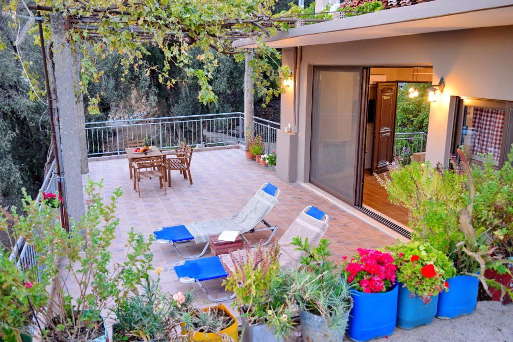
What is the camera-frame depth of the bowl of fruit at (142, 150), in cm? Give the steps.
Edge pixels: (133, 149), (151, 150)
Physical size across the line of sight: about 40.4 cm
Apparent size = sqrt((151 - 133)^2 + (150 - 149)^2) = 18 px
Focal length: about 440 px
Depth = focal length * physical size / apparent size = 440 * 40.4 / 18 = 987.6 cm
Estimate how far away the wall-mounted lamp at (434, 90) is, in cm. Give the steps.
Edge pixels: (444, 78), (427, 99)
Physical size across the line of sight: about 36.4 cm
Apparent size = sqrt((444 - 427)^2 + (99 - 78)^2) = 27 px
Depth = focal length * physical size / apparent size = 440 * 36.4 / 27 = 593.2 cm
